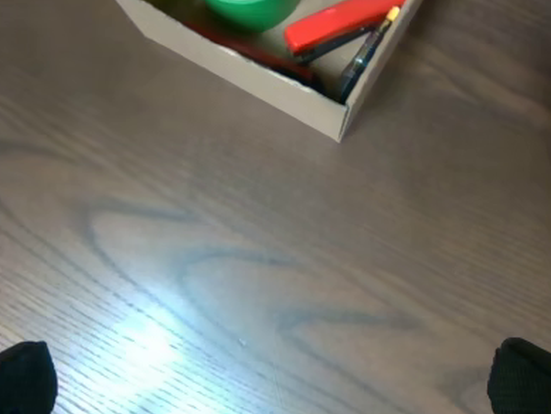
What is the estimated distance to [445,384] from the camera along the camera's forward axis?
1.161 ft

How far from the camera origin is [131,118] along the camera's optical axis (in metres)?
0.39

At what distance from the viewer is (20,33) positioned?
1.313ft

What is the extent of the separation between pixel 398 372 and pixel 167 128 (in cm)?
27.0

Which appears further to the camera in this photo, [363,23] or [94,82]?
[94,82]

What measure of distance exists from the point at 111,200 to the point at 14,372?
0.32 m

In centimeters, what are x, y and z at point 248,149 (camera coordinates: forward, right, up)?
(37.9, -2.2, 4.7)

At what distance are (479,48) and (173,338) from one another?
1.120 feet

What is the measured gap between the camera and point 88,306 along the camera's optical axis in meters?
0.38

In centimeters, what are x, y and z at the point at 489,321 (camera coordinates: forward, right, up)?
(35.6, 16.5, -8.8)

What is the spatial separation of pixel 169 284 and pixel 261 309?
0.08 metres

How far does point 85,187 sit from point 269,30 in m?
0.20

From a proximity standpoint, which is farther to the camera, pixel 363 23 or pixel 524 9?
pixel 524 9

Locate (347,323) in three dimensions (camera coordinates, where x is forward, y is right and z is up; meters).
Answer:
(0.363, 0.057, -0.092)

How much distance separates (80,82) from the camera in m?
0.39

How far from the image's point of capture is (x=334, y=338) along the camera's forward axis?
1.189ft

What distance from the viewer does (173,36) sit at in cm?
33.2

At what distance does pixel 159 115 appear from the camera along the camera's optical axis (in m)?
0.39

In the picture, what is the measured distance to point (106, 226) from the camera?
15.02 inches

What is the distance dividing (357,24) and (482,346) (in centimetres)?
26.3
